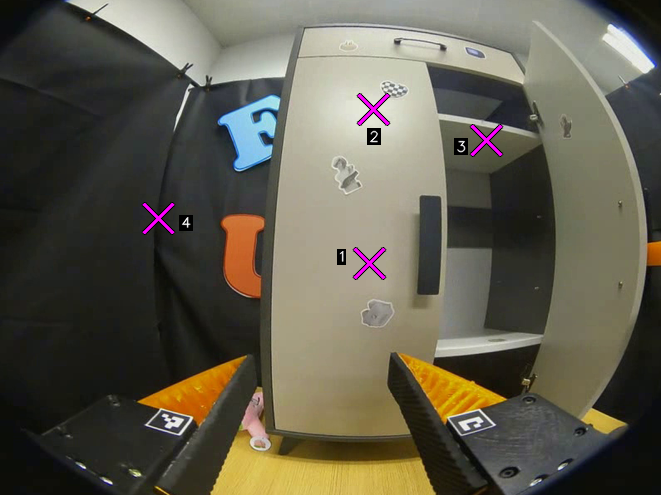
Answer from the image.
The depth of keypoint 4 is 79.1 cm.
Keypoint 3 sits 42.0 cm from the camera.
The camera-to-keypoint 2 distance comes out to 37.2 cm.
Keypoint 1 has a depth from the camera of 36.8 cm.
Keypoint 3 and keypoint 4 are 99.6 cm apart.
